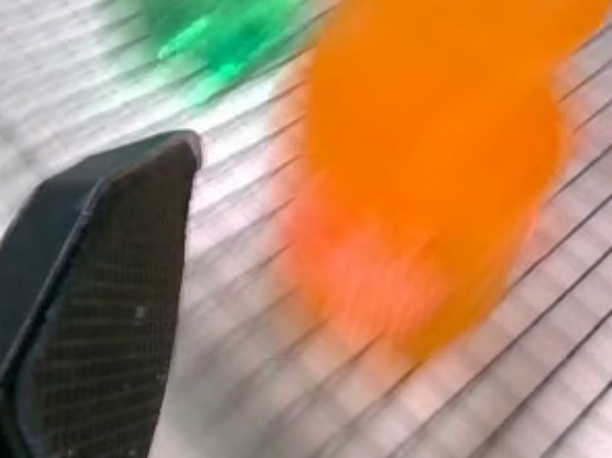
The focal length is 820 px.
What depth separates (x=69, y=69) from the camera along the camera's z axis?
0.291 m

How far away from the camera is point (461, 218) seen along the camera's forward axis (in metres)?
0.171

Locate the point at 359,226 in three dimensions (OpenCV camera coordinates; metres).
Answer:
(0.012, -0.001, 0.185)

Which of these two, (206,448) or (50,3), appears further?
(50,3)

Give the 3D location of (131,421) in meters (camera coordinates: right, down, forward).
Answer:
(-0.016, 0.018, 0.083)

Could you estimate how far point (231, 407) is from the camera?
21.6cm

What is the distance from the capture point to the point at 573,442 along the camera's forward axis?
0.711ft

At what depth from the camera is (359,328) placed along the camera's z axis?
0.222m

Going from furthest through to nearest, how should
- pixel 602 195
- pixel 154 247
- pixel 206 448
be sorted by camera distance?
1. pixel 602 195
2. pixel 206 448
3. pixel 154 247

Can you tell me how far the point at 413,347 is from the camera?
21.9 centimetres

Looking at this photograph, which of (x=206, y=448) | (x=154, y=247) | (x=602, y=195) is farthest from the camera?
(x=602, y=195)

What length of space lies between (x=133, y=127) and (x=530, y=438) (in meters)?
0.157

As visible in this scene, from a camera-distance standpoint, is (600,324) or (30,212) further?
(600,324)

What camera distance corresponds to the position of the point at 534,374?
0.749 feet

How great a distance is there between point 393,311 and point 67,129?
0.430ft

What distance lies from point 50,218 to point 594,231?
8.69 inches

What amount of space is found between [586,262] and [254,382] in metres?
0.110

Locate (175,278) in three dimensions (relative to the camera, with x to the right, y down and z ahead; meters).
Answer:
(-0.014, 0.005, 0.096)

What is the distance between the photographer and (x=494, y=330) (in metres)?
0.236

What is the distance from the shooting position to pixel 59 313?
0.068 m

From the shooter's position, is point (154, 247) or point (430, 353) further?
point (430, 353)

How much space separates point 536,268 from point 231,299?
0.093m
